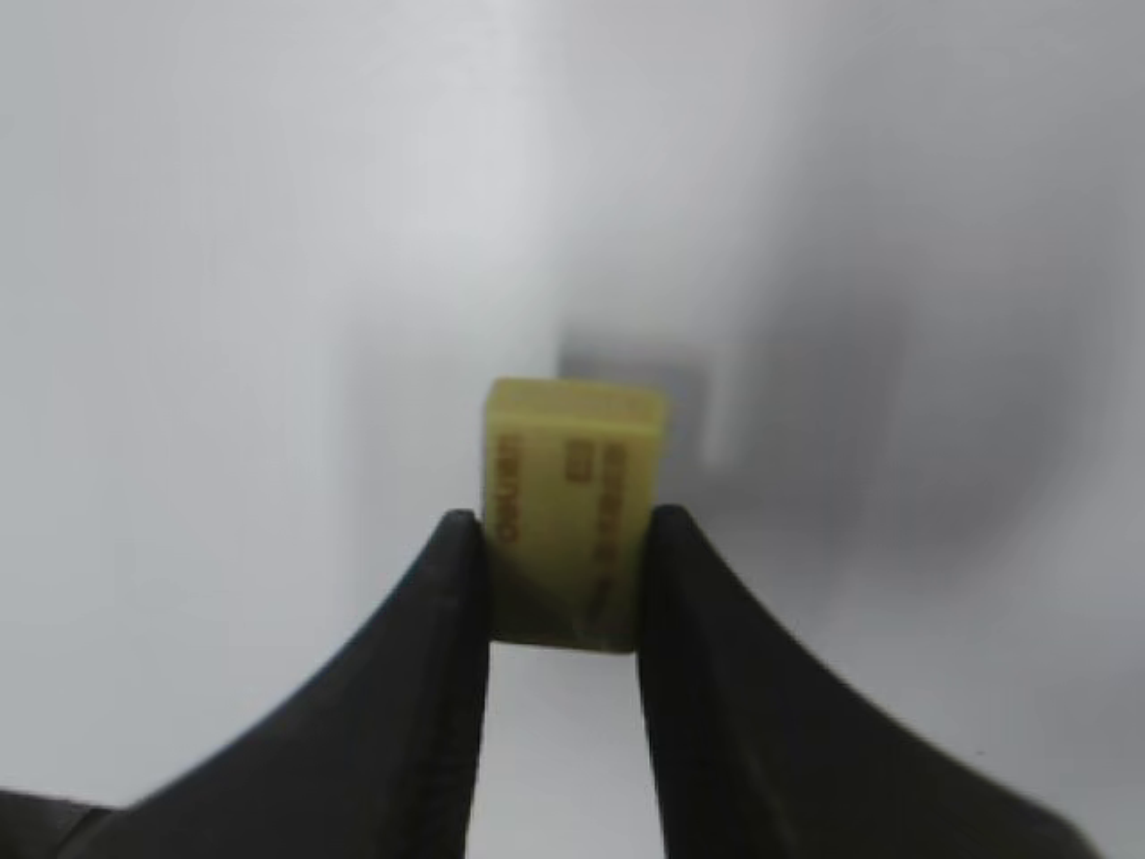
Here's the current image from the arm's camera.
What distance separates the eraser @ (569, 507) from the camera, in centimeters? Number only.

10.1

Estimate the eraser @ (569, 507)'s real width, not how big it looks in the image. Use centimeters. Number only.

2.0

